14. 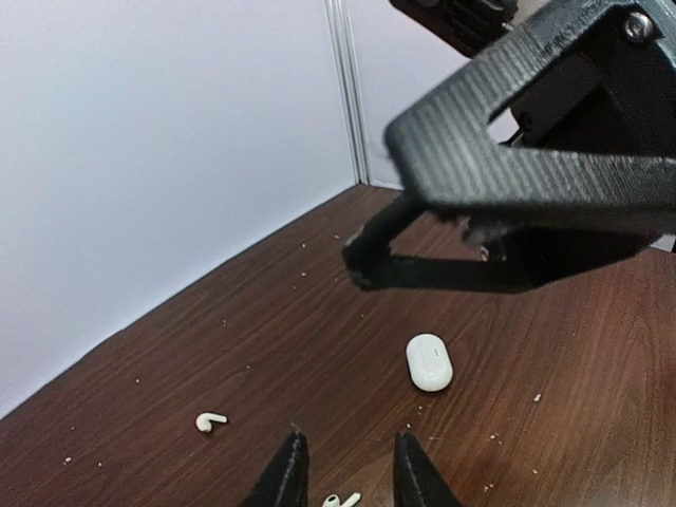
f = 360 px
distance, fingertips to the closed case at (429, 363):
245 millimetres.
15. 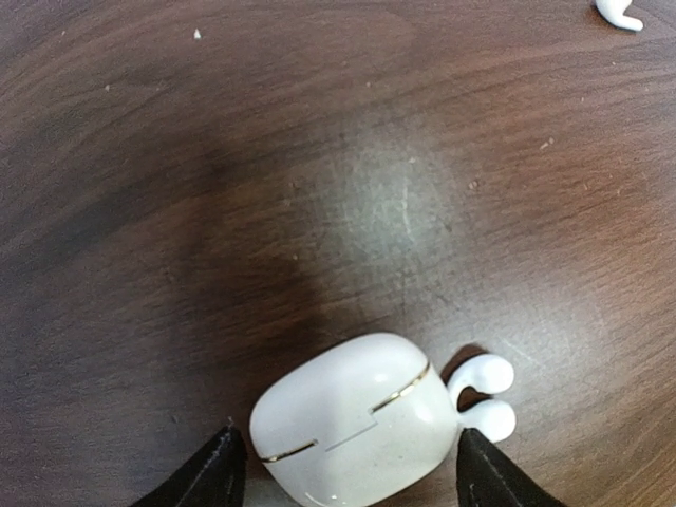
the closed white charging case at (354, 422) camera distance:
82 millimetres.
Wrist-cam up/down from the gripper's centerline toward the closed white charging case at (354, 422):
Up.
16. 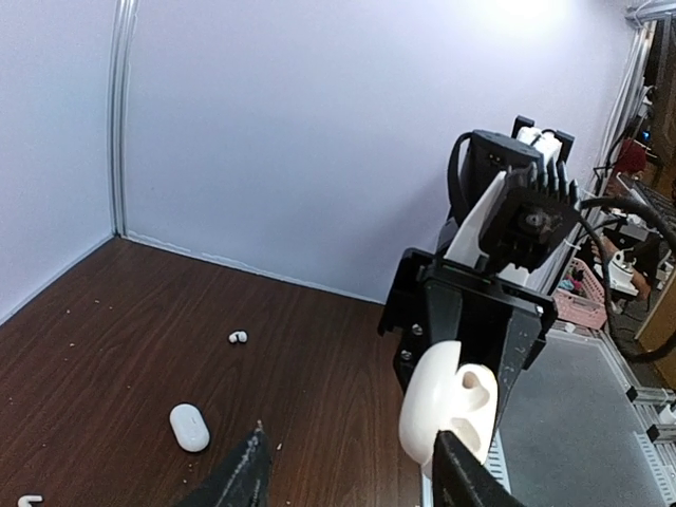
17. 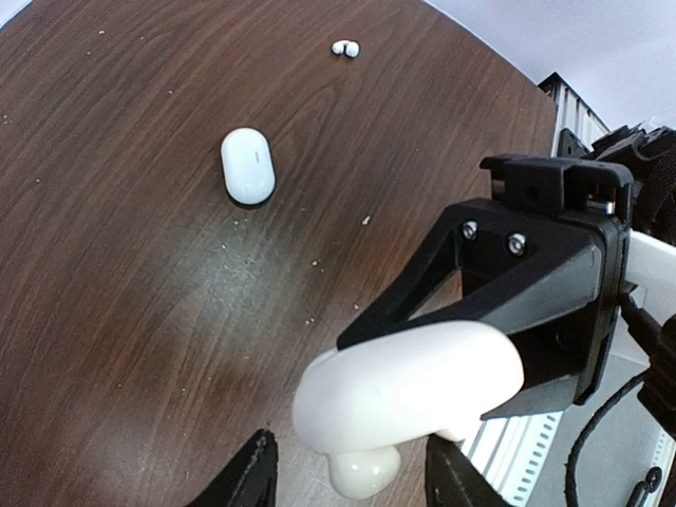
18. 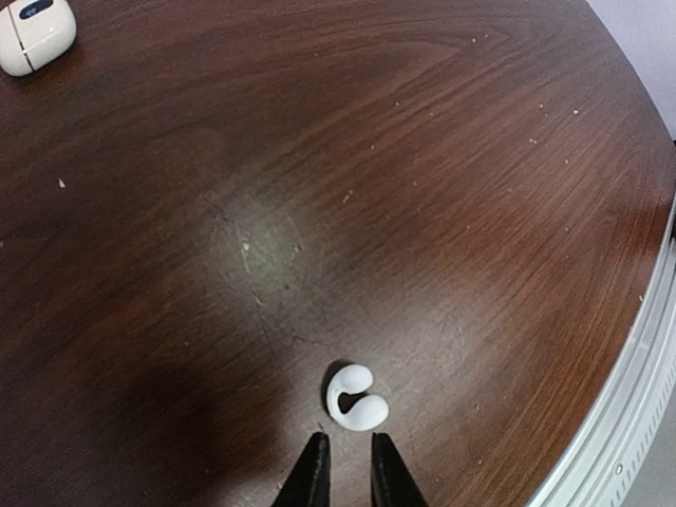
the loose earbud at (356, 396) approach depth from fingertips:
45 millimetres.
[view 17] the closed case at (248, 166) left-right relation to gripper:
Left.
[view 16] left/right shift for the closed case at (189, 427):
Left: 190 millimetres.
